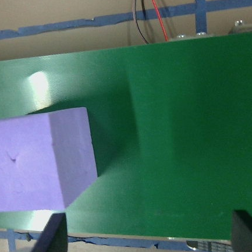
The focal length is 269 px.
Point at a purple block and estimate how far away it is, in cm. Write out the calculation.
Location: (34, 161)
Edge pixels: (28, 115), (43, 209)
Span in pixels = √((43 − 28)² + (209 − 115)²) = 95 px
Physical span ≈ 5.8 cm
Depth = focal length × physical span / span in pixels = 269 × 5.8 / 95 = 16.4 cm
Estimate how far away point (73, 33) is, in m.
0.283
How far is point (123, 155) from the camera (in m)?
0.214
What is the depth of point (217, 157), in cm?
19.8
